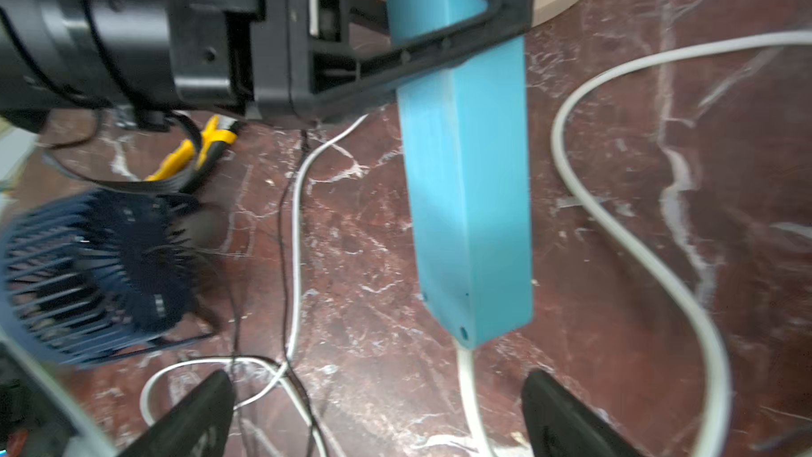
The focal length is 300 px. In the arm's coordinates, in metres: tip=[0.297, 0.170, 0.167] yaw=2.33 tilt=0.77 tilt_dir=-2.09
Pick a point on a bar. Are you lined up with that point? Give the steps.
Bar: pixel (466, 192)
Going straight down, the gripper lands at: (431, 335)
Gap right in the image ≈ 0.032 m
Gap up in the image ≈ 0.060 m
Image right, in the arm's axes = (cos(yaw), sin(yaw)) = (cos(2.33), sin(2.33)) = (-0.688, 0.725)
Image up, in the arm's axes = (-sin(yaw), cos(yaw)) = (-0.725, -0.688)
Move = gap right × image right + gap up × image up = 0.032 × (-0.688, 0.725) + 0.060 × (-0.725, -0.688) = (-0.066, -0.018) m
Target = tip + move = (0.297, 0.170) + (-0.066, -0.018) = (0.231, 0.152) m
Length of the move = √((-0.066)² + (-0.018)²) = 0.068 m
Lined up (within 0.02 m)? 0.068 ≥ 0.02, so no
